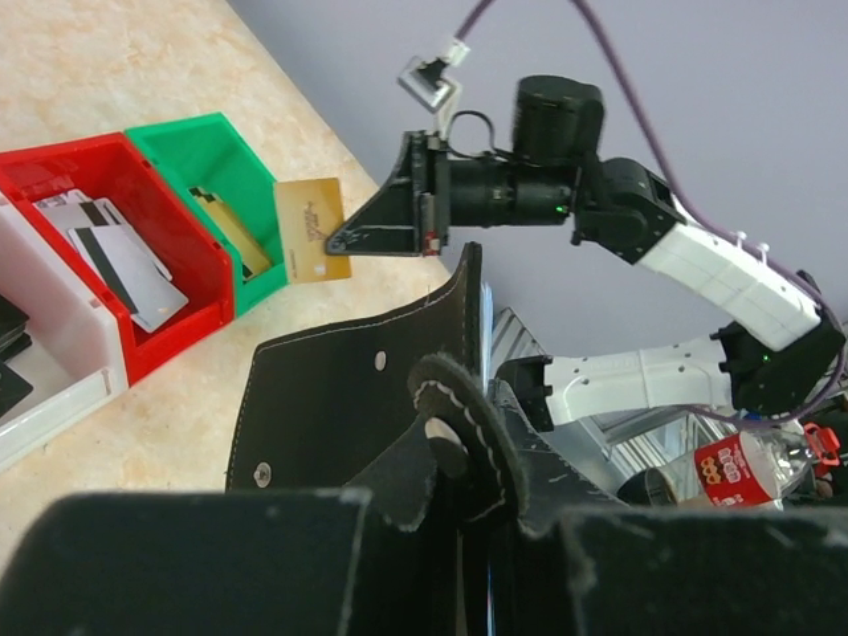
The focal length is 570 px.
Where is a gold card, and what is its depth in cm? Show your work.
Pixel: (310, 204)
Edge pixels: (306, 180), (319, 282)
Span in the image = √((319 − 306)² + (282 − 180)²) = 103 px
Real span ≈ 8.4 cm
Distance = focal length × real span ÷ span in the image = 570 × 8.4 ÷ 103 = 46.5 cm
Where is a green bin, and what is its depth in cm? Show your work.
Pixel: (198, 151)
Edge pixels: (177, 120), (280, 287)
Span in the image = √((280 − 177)² + (287 − 120)²) = 196 px
Real span ≈ 18.3 cm
Distance = focal length × real span ÷ span in the image = 570 × 18.3 ÷ 196 = 53.2 cm
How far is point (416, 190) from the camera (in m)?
0.459
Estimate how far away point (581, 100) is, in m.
0.426
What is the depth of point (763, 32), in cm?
70.3
